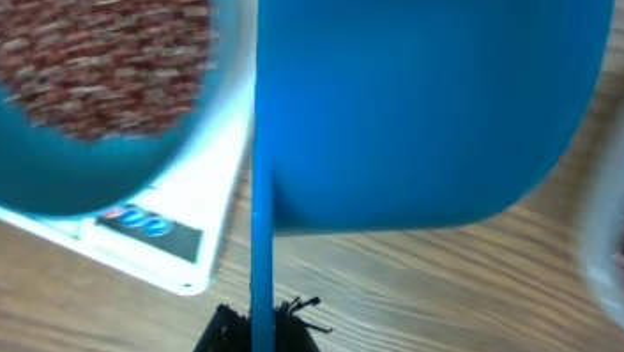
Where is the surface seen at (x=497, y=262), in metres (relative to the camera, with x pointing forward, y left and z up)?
(0.307, -0.095, -0.044)

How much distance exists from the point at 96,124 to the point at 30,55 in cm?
4.5

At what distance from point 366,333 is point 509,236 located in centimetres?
9.5

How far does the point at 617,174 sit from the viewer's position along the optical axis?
21.6 centimetres

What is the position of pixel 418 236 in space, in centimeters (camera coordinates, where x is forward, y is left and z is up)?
(31.2, -5.5, -3.1)

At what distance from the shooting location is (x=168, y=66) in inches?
10.12

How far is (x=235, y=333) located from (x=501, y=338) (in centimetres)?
26.6

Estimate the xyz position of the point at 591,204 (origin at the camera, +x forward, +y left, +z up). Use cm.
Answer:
(29.1, -13.6, -1.3)

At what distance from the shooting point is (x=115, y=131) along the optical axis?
0.274 metres

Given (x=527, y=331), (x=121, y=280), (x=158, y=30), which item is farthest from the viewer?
(x=121, y=280)

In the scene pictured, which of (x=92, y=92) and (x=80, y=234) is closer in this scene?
(x=92, y=92)

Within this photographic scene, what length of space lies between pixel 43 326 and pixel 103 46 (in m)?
0.214

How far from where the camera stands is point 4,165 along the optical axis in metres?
0.255

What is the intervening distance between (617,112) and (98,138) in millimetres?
249

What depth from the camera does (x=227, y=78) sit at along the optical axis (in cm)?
26.5

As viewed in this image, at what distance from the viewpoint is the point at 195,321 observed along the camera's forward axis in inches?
13.80

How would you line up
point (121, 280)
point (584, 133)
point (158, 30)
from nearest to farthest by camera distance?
point (158, 30)
point (584, 133)
point (121, 280)

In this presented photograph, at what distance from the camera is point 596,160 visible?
28.5 centimetres

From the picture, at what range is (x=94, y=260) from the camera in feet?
1.162

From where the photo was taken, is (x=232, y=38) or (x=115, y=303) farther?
(x=115, y=303)

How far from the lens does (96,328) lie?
0.366 meters

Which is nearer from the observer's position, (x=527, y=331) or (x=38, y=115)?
(x=38, y=115)

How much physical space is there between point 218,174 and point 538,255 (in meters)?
0.169
